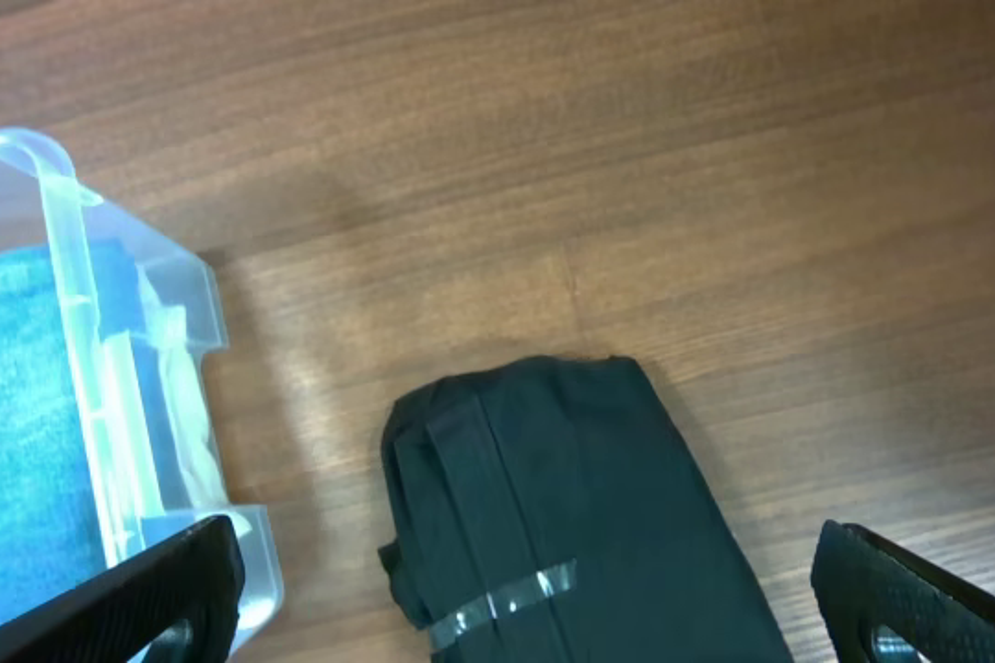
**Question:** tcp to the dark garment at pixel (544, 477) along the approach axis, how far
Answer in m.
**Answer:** 0.182 metres in the pointing direction.

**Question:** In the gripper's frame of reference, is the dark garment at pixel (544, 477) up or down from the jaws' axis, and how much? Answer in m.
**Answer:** It's 0.131 metres down in the gripper's frame.

